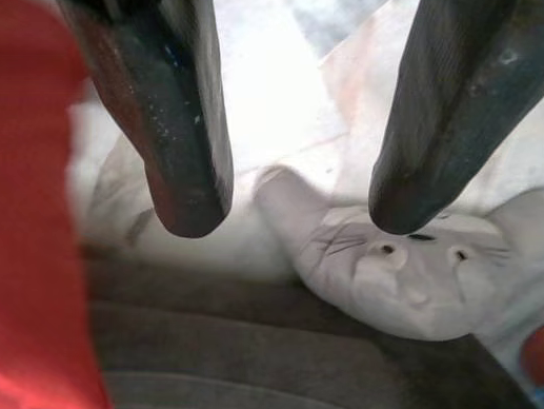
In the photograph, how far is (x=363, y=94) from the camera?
2.167ft

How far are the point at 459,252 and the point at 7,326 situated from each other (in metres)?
0.576

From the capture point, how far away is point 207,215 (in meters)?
0.086

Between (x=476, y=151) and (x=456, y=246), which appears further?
(x=456, y=246)

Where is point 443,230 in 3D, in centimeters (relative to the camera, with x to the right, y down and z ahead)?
(27.2, 4.1, 65.8)

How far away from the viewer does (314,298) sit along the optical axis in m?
0.666

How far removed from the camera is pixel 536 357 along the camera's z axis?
83.9cm

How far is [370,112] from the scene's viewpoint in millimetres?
671

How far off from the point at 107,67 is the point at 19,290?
0.289m

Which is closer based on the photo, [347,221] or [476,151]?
[476,151]

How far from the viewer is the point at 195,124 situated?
0.061 meters

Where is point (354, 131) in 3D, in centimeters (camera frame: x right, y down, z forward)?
(13.4, -11.9, 68.5)

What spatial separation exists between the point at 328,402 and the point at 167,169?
466mm

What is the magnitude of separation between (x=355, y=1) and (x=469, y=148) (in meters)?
0.617

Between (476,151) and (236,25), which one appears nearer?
(476,151)

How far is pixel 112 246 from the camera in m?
0.787

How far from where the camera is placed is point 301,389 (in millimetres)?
472

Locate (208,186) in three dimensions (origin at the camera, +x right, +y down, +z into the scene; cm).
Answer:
(-1.1, -0.3, 7.5)

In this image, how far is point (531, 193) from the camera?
72.6 cm

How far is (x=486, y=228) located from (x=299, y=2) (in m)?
0.463

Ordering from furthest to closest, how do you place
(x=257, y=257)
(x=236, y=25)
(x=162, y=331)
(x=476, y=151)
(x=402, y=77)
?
1. (x=257, y=257)
2. (x=236, y=25)
3. (x=162, y=331)
4. (x=402, y=77)
5. (x=476, y=151)

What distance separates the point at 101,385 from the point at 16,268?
105 mm

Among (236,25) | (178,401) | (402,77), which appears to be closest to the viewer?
(402,77)
